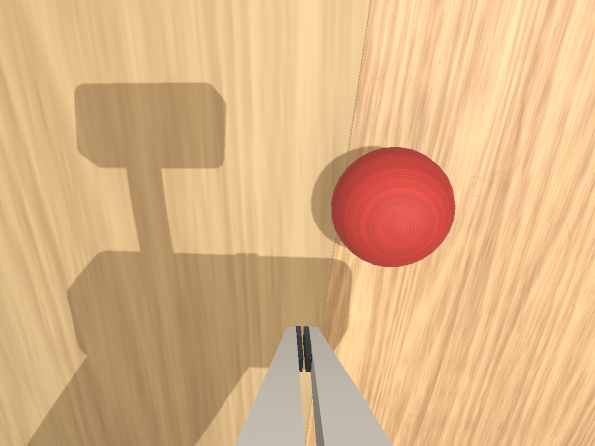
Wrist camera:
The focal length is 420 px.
Q1. how much further does the gripper need to advance to be level with the ball
I need it in metres.
A1. 0.050

Q2. So is the ball left of the fingers, or right of them?
A2. right

Q3. Along the direction of approach, how far does point [502, 26] lie ahead of the tips, in metres?
A3. 0.107

